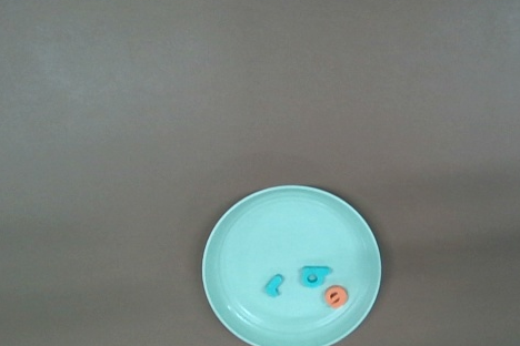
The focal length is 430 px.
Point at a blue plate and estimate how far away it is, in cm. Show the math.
Pixel: (281, 231)
Opposite edges: (202, 269), (380, 269)
Size in pixels = 380 − 202 = 178 px
Physical size ≈ 19.8 cm
Distance = focal length × physical size ÷ size in pixels = 430 × 19.8 ÷ 178 = 47.8 cm
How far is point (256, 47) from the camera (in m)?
0.445
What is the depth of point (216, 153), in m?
0.469
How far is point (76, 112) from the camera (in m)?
0.452
